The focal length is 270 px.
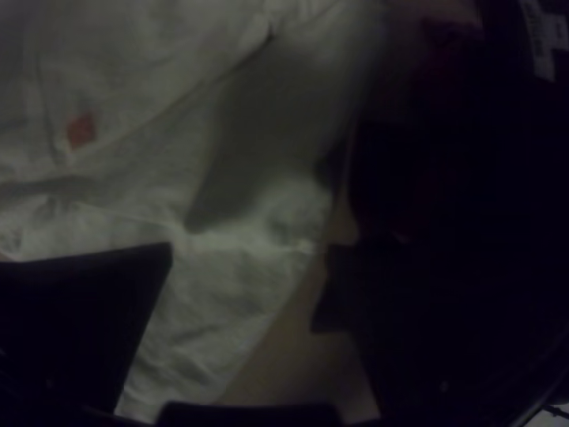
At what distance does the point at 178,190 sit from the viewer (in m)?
0.143

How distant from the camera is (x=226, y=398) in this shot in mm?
144

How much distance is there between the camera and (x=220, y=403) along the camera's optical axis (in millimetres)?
143

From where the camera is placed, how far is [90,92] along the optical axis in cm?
13.4

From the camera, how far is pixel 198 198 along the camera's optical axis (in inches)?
5.71

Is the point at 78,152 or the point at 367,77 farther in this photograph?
the point at 367,77

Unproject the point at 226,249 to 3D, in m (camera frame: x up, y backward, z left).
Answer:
(-0.020, -0.147, 0.032)

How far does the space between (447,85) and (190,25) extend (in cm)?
18.0

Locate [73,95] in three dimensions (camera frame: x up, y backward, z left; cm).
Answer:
(7.8, -13.2, 14.5)

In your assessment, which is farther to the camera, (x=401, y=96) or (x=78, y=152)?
(x=401, y=96)

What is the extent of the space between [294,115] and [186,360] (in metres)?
0.164

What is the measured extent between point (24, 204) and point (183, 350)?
0.488ft

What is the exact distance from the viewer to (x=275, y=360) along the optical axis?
14.9 cm

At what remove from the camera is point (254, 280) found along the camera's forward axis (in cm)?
14.9

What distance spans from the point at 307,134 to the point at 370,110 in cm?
4.8

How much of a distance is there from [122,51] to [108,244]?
0.132 m

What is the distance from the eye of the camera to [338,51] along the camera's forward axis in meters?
0.161

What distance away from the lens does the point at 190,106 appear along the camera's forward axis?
145mm

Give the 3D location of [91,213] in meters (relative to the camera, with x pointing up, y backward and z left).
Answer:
(-0.003, -0.134, 0.116)

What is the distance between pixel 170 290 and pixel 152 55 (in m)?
0.151
